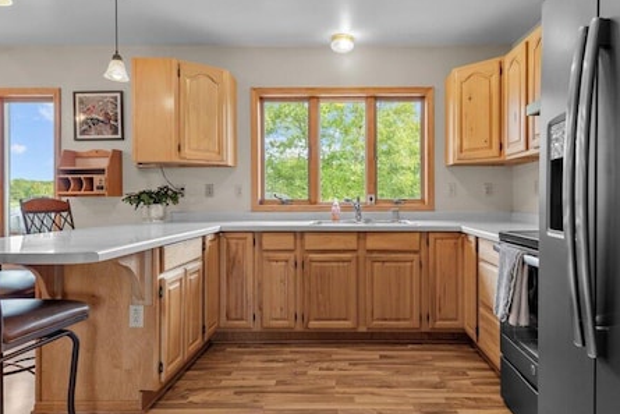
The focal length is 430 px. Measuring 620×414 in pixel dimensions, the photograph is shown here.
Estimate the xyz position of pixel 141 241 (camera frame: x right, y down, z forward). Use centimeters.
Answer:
(-74, 15, 197)

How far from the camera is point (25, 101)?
13.1 feet

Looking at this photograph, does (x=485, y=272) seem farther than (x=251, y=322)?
No

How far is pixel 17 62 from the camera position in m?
3.92

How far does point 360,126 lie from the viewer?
3767mm

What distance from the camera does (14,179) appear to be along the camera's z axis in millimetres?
4035

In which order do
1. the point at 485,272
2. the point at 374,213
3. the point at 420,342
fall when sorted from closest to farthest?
1. the point at 485,272
2. the point at 420,342
3. the point at 374,213

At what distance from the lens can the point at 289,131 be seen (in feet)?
12.5

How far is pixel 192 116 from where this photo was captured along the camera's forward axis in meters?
3.36

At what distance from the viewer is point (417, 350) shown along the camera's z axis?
9.71 ft

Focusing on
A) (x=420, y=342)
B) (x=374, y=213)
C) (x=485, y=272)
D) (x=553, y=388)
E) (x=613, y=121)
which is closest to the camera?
(x=613, y=121)

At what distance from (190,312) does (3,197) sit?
251 cm

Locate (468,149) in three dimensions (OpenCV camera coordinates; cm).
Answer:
(125, -45, 323)

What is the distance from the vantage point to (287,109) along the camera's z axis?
12.5 ft

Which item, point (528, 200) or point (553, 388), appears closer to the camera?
point (553, 388)

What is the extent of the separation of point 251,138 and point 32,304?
89.7 inches

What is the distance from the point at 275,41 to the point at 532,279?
2.76 m

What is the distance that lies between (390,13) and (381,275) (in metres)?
1.89

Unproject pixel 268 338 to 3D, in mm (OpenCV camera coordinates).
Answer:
(-302, 980, 3243)

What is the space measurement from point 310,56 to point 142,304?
250 cm

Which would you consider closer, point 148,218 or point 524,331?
point 524,331

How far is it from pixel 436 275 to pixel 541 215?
6.36 feet

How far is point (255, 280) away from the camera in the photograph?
321cm
